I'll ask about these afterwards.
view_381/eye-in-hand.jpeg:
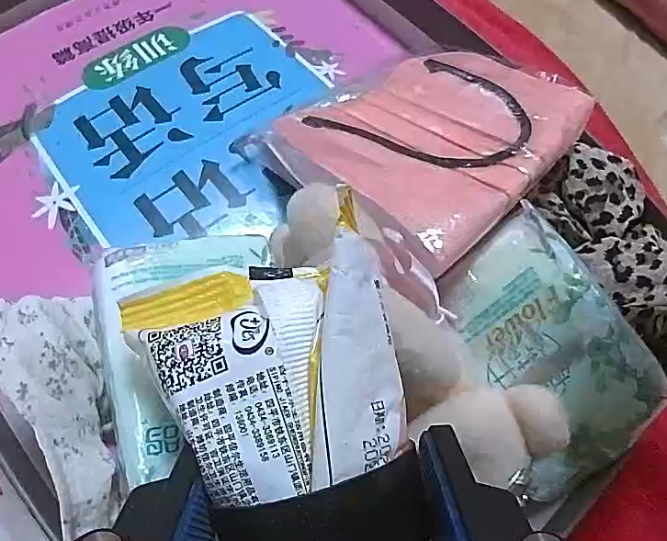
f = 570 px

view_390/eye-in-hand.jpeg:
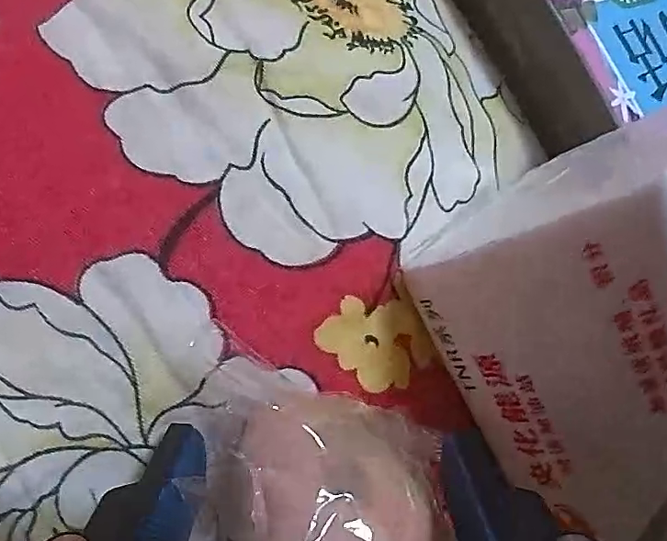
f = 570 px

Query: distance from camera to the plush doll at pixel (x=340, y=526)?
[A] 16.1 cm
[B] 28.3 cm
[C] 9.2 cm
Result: [C] 9.2 cm
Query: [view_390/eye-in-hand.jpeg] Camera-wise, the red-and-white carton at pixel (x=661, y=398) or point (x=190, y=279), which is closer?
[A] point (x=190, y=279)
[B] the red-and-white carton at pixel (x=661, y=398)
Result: [B] the red-and-white carton at pixel (x=661, y=398)
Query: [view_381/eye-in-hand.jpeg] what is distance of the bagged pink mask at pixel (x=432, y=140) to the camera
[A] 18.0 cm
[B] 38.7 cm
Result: [A] 18.0 cm
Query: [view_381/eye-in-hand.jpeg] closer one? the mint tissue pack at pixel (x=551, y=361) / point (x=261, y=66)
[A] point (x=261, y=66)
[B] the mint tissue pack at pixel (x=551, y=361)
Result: [B] the mint tissue pack at pixel (x=551, y=361)
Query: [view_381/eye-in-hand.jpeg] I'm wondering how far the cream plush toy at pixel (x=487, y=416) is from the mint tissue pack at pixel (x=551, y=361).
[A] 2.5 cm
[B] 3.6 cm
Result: [B] 3.6 cm
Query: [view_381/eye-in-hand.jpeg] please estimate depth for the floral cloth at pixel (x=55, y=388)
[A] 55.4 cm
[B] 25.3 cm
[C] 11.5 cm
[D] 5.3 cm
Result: [C] 11.5 cm
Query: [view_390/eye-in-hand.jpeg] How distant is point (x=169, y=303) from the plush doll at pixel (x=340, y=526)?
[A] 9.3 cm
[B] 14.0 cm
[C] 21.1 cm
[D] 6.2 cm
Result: [D] 6.2 cm
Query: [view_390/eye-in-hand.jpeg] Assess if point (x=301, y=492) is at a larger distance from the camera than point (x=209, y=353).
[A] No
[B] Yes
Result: [A] No
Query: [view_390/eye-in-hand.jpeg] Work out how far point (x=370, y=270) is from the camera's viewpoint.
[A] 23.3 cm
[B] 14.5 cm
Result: [B] 14.5 cm
